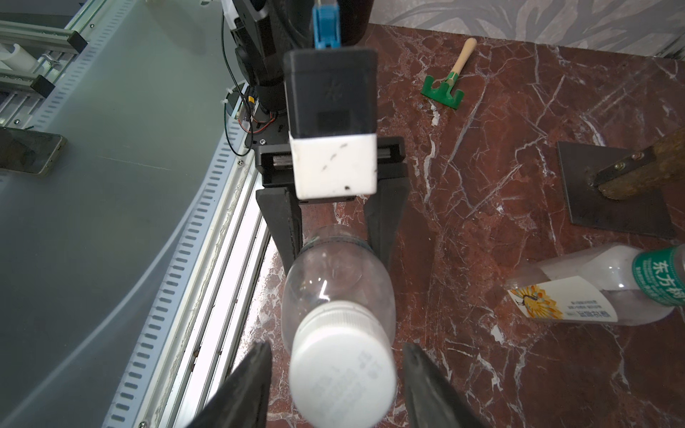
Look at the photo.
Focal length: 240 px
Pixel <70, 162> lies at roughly 43 cm from the camera.
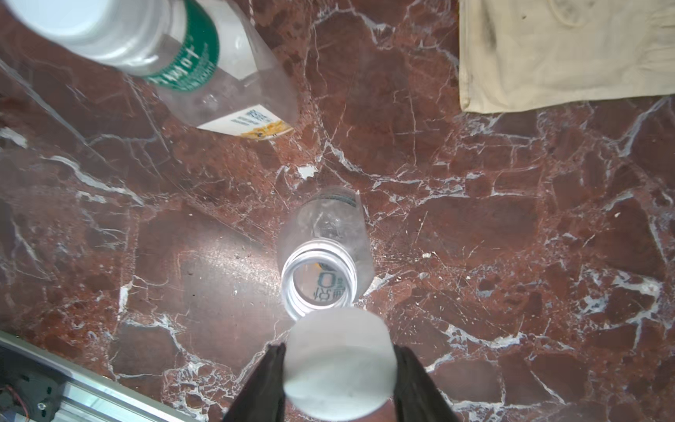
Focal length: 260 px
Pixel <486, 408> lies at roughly 32 cm from the camera.
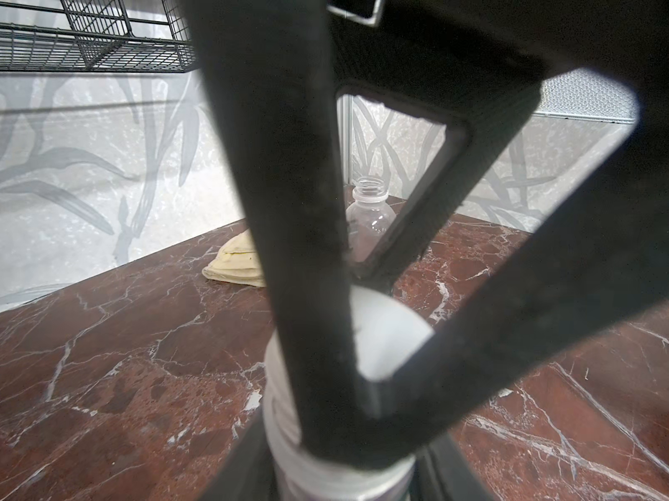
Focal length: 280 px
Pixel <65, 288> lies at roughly 44 cm from the camera.
